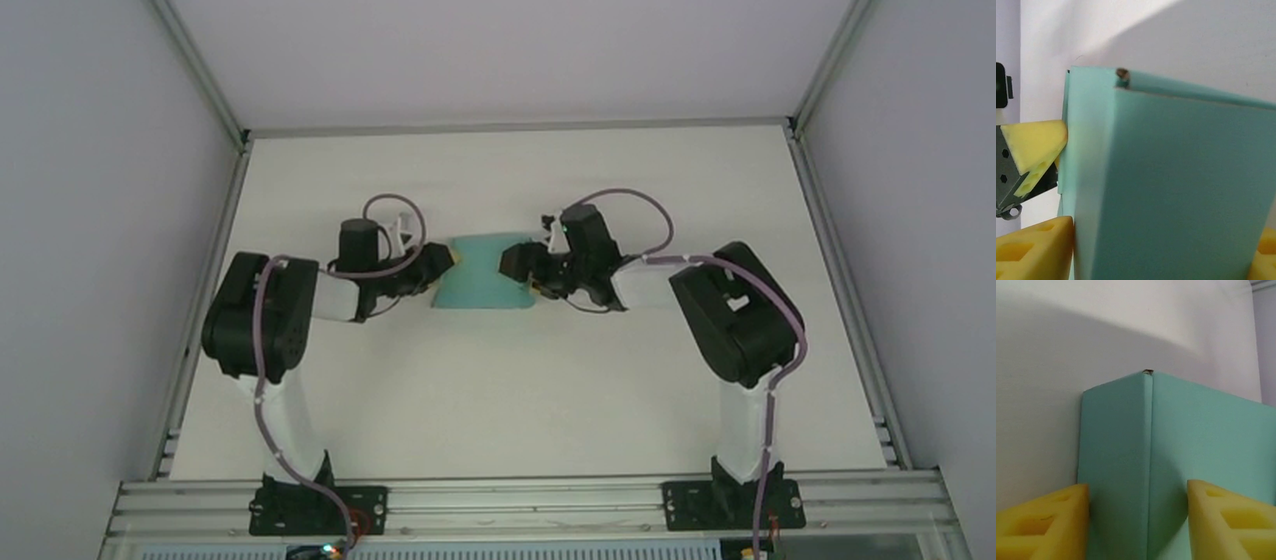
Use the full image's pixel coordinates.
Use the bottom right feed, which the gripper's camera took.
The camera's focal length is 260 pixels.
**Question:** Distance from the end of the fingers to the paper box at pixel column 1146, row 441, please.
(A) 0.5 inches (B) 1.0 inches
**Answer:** B

